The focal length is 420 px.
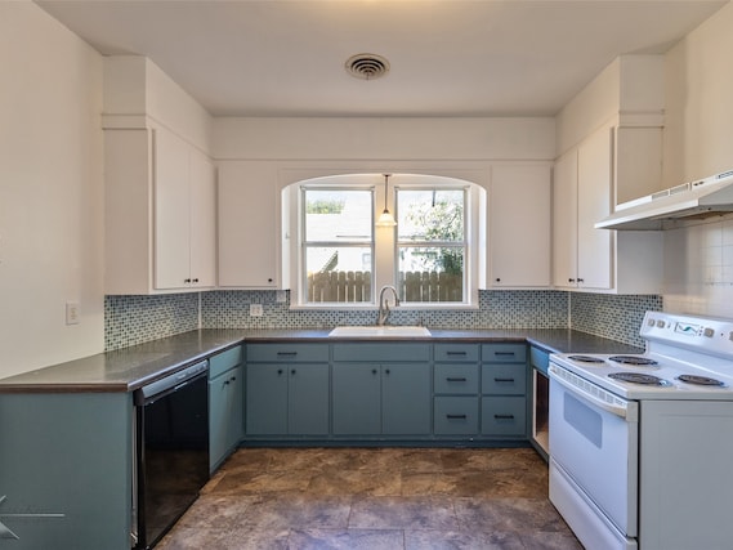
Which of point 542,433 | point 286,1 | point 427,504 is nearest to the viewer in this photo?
point 286,1

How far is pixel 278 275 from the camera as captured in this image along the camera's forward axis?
11.2 feet

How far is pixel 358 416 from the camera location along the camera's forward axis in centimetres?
313

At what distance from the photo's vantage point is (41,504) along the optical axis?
184cm

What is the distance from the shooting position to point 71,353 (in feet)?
7.39

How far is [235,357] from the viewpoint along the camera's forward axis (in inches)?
117

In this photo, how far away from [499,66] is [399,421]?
2468 millimetres

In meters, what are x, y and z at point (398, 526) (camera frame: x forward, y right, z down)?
(2.21, 0.17, 1.31)

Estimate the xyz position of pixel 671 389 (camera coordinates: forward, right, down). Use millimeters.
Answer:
(1682, 1217, 456)

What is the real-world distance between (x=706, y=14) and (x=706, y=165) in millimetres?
728

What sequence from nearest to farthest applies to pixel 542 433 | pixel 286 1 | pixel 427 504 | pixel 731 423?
pixel 731 423 < pixel 286 1 < pixel 427 504 < pixel 542 433

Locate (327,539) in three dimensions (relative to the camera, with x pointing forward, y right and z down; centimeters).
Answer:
(212, -19, 132)

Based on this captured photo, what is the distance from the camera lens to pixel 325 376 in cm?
313

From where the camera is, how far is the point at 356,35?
2.23m

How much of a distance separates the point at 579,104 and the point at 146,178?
2858 mm

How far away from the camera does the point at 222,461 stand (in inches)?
113

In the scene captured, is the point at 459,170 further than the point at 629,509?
Yes

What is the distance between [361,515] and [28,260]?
2.09 metres

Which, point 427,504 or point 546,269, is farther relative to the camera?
point 546,269

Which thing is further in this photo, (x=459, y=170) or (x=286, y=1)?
(x=459, y=170)

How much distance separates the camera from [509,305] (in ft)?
11.9

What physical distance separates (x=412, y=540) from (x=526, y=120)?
2.99m

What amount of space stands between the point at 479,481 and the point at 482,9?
2645mm
